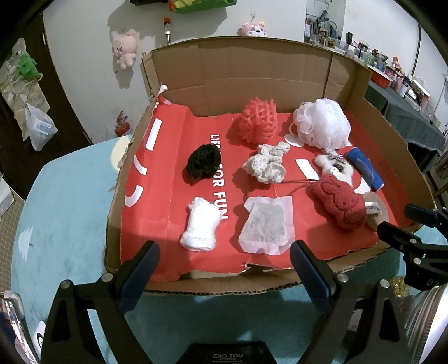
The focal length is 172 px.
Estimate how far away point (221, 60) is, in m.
0.19
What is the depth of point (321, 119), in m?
0.18
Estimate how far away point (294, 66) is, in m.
0.20
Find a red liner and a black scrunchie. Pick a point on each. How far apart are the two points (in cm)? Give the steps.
Red liner: at (157, 201), depth ≈ 16.1 cm
Black scrunchie: at (202, 162), depth ≈ 17.0 cm
Gap in the image plane ≈ 5.9 cm
Depth gap = 17.0 − 16.1 = 0.9 cm
Total distance = √(gap in the image plane² + depth gap²) = √(5.9² + 0.9²) = 6.0 cm
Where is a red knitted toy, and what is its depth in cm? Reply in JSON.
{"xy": [340, 202], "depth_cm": 14.6}
